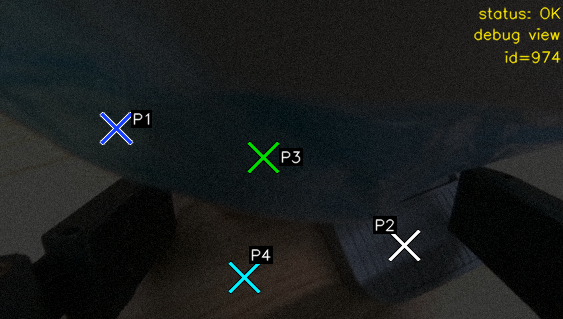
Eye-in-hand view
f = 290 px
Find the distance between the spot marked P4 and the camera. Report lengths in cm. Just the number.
9.3

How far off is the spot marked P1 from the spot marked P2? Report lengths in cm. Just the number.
10.2

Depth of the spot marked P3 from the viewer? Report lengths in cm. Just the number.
8.9

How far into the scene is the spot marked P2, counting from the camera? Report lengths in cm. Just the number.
9.9

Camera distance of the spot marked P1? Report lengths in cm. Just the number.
8.9

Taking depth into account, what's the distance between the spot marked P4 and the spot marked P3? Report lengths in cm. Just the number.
3.9

